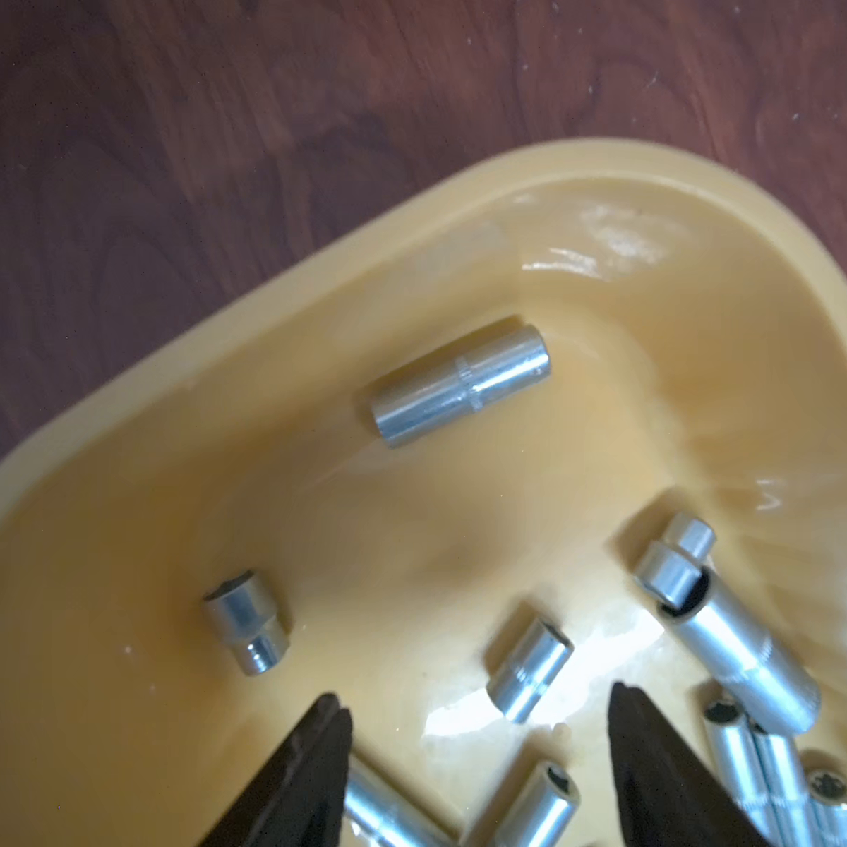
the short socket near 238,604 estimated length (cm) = 2.5
